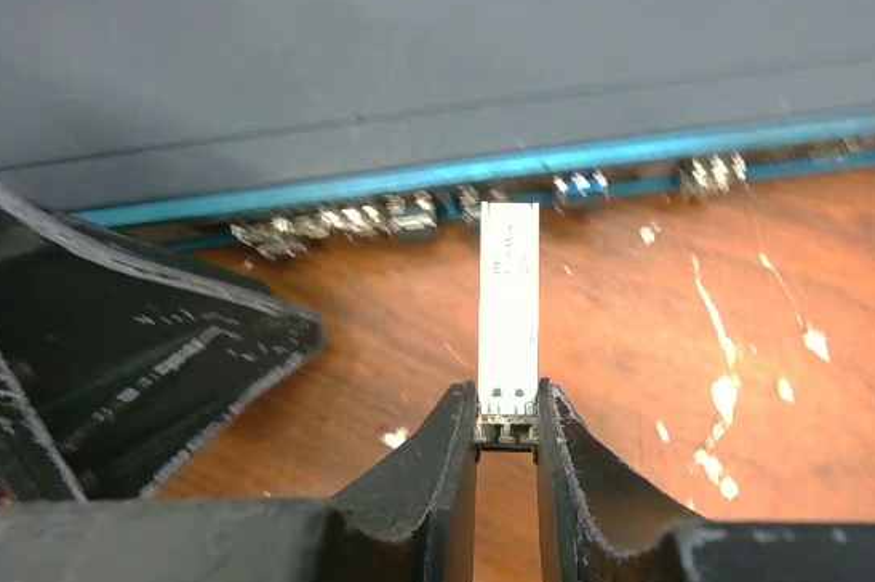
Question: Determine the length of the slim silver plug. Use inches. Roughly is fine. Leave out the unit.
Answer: 2

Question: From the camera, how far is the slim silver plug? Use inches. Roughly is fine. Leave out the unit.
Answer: 5

